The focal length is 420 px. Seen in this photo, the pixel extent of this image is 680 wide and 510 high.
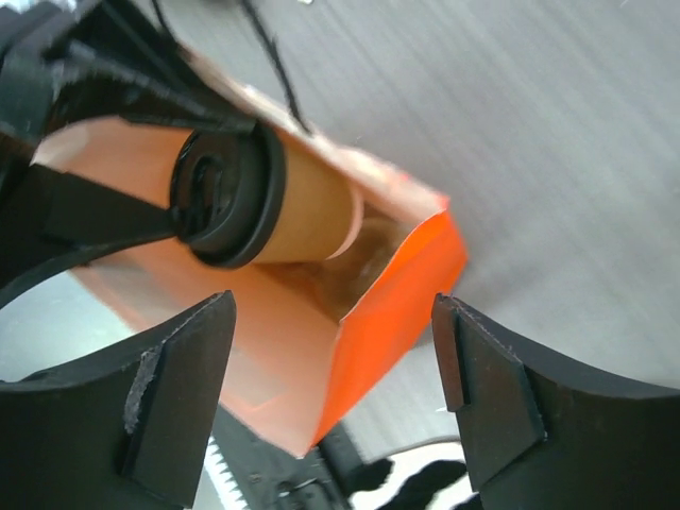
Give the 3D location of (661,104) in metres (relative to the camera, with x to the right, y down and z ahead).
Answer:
(0.278, -0.130, 0.357)

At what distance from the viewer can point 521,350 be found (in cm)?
9.3

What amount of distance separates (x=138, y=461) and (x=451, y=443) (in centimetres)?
35.9

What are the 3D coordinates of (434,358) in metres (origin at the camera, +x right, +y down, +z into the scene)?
(0.089, 0.101, 0.402)

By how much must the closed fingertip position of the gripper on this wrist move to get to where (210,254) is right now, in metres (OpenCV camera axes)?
(-0.069, -0.018, 0.080)

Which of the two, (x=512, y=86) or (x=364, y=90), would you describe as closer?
(x=512, y=86)

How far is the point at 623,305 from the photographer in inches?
14.08

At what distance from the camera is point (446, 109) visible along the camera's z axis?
16.23 inches

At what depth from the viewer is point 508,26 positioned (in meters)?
0.399

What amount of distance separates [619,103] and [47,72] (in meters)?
0.426

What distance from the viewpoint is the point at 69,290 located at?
0.541 metres

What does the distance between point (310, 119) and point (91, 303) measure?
1.190 feet

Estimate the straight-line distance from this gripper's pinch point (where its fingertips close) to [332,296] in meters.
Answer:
0.268

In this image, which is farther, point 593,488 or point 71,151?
point 71,151

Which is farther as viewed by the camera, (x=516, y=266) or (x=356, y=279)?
(x=356, y=279)

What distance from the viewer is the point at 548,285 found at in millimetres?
376

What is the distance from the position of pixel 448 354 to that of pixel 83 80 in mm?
138

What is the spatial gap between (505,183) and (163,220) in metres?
0.304

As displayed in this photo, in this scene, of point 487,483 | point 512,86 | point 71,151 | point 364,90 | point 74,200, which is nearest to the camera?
point 487,483

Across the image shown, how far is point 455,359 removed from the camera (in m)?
0.131

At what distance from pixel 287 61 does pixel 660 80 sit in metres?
0.362

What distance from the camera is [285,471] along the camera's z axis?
437 mm

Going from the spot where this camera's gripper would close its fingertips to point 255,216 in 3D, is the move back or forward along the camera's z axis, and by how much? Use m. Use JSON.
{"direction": "forward", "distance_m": 0.060}

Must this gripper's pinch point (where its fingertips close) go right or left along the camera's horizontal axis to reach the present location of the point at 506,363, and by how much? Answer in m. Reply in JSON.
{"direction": "right", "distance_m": 0.038}

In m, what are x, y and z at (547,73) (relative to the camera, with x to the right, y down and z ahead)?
(0.193, -0.169, 0.386)

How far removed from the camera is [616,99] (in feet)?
1.207

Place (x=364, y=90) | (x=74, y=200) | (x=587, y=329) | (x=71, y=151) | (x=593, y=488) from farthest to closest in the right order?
(x=364, y=90)
(x=587, y=329)
(x=71, y=151)
(x=74, y=200)
(x=593, y=488)
